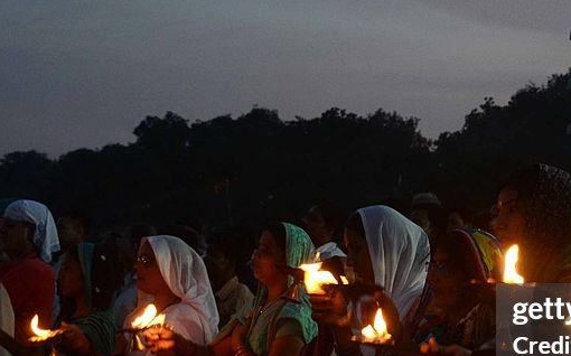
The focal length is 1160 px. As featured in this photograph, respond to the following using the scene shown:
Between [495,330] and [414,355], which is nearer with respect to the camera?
[414,355]

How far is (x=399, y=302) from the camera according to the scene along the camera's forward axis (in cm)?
450

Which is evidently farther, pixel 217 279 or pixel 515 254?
pixel 217 279

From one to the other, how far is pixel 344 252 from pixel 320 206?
1.37 meters

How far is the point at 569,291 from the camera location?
3195mm

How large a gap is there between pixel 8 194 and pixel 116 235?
4412 cm

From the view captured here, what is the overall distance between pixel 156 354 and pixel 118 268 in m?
1.62

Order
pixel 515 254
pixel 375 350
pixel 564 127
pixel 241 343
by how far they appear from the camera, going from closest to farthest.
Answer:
1. pixel 515 254
2. pixel 375 350
3. pixel 241 343
4. pixel 564 127

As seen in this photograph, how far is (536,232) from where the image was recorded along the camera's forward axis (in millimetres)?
3405

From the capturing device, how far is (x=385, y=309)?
278 cm

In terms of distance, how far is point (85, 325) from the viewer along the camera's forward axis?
6231mm

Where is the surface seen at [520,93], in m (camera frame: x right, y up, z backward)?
(15.72, 5.69, -76.86)

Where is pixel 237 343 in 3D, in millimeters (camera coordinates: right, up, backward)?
(-224, -782, -5497)

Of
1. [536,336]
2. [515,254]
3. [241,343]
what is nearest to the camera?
[515,254]

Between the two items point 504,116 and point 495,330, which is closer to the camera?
point 495,330

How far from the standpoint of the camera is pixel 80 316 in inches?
257

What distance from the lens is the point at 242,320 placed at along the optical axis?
18.5 feet

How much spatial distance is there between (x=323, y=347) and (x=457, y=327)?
151cm

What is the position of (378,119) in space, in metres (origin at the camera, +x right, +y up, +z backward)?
(4.01, 2.52, -49.61)

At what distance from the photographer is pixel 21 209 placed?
7.25 m

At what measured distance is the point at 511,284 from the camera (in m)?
2.66

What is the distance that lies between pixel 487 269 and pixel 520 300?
2.00ft

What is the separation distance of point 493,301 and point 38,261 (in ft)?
16.0
